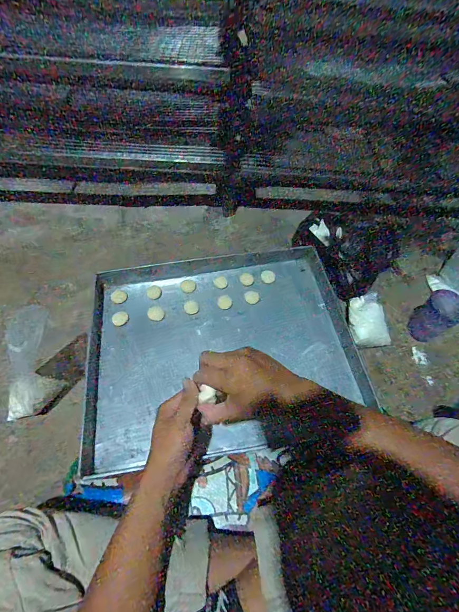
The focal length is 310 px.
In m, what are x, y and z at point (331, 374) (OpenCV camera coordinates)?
(0.210, 0.142, 0.649)

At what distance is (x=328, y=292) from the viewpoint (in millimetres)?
700

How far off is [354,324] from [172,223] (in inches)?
21.98

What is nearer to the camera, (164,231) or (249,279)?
(249,279)

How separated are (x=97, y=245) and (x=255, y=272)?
44.1 centimetres

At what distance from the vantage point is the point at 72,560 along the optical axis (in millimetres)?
365

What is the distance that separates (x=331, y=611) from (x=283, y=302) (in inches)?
20.25

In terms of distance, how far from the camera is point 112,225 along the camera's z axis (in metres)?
0.871

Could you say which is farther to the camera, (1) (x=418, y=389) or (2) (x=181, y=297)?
(2) (x=181, y=297)

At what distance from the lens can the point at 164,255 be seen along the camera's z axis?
89.6 cm

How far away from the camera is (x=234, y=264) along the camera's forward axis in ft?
2.549

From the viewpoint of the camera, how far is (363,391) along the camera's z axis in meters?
0.609

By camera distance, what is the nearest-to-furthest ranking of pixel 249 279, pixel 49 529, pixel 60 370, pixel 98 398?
pixel 49 529 → pixel 98 398 → pixel 60 370 → pixel 249 279

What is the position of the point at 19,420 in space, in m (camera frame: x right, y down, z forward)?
(-0.392, 0.214, 0.587)

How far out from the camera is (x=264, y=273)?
0.752 m

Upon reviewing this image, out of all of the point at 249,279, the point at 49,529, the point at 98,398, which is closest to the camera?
the point at 49,529

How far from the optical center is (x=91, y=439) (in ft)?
1.807

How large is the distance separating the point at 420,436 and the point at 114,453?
0.471 meters

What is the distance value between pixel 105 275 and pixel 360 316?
57.3 centimetres

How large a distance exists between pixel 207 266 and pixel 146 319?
195 millimetres

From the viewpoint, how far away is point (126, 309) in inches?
27.58

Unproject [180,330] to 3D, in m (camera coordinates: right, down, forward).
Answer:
(-0.108, 0.054, 0.687)

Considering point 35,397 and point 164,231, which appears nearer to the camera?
point 35,397
